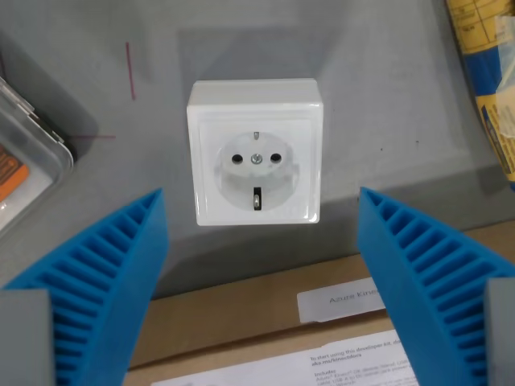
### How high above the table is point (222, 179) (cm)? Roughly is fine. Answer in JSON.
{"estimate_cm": 4}

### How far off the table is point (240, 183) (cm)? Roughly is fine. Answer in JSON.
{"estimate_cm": 4}

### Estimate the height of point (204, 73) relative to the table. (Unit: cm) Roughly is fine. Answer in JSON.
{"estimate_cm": 0}

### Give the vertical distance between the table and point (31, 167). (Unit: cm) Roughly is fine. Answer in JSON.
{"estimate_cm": 2}

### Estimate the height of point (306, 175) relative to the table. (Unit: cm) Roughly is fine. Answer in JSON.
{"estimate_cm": 5}

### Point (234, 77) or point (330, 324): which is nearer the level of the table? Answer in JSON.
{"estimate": "point (234, 77)"}

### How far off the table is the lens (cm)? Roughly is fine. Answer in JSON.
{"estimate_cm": 25}

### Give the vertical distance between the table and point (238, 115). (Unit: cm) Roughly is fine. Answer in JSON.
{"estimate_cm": 5}

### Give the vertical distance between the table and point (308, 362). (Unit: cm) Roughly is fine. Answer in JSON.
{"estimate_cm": 6}

